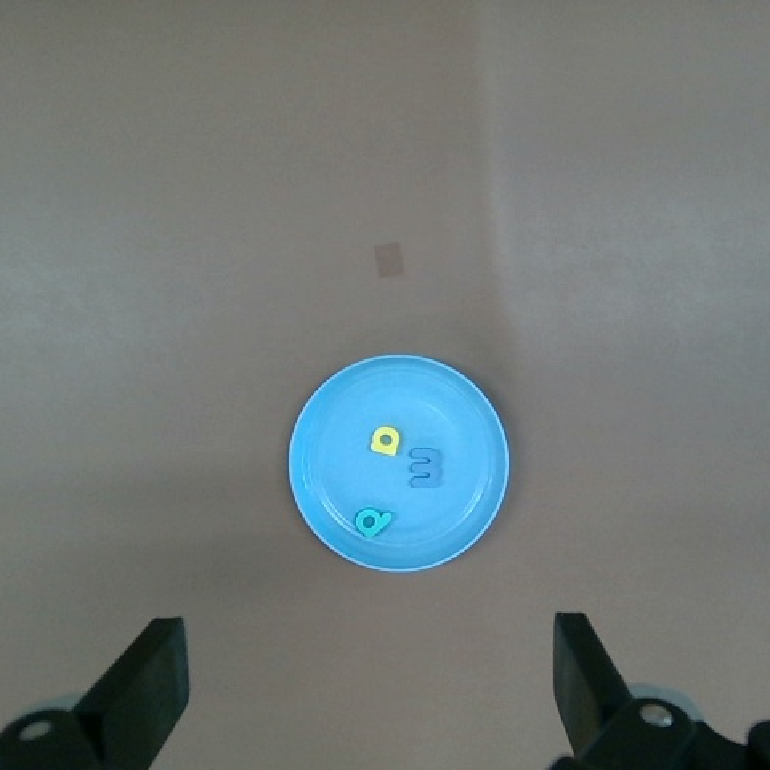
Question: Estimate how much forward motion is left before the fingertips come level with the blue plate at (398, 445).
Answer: 414 mm.

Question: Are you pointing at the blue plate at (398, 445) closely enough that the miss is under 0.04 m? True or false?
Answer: true

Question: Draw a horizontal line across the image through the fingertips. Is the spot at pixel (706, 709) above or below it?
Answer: Below.

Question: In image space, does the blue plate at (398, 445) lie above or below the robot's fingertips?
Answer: Above.

